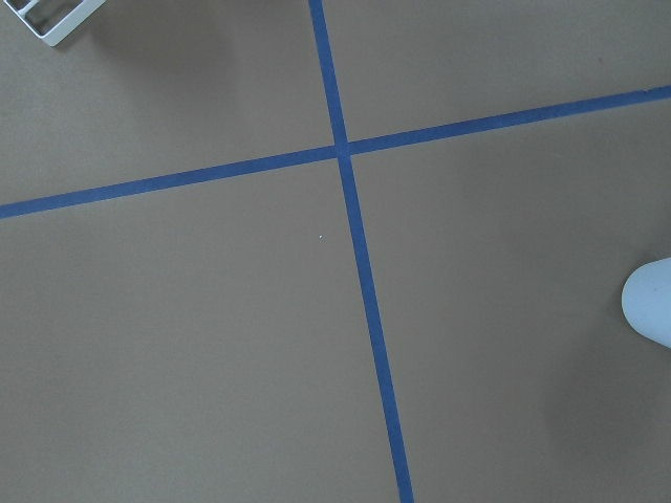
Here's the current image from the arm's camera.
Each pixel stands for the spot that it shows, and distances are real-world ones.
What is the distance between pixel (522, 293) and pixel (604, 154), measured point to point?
12.2 cm
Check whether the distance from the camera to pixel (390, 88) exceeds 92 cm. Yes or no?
no
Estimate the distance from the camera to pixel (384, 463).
36.1 cm
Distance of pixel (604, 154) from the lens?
36.6 cm
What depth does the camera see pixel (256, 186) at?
36.8 cm
